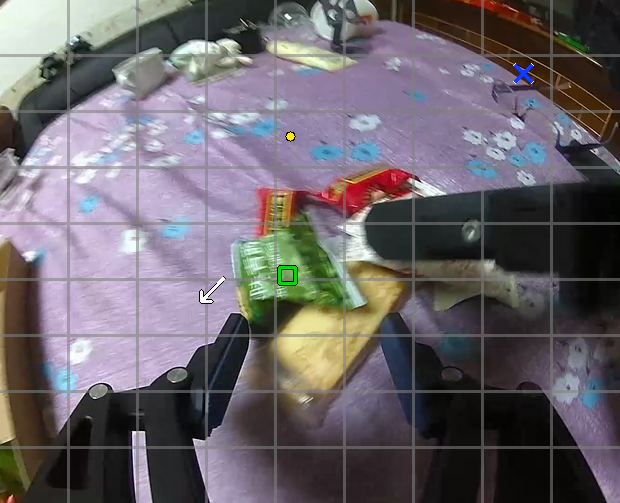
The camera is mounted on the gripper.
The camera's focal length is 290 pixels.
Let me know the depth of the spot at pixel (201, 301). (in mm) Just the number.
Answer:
148
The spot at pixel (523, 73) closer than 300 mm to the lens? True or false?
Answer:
false
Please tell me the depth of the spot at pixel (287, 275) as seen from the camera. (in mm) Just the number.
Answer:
115
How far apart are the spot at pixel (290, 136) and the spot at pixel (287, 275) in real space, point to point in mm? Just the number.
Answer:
156
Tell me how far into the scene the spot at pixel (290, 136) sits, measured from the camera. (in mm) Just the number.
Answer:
228
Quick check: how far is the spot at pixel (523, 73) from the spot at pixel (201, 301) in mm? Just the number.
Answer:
1050
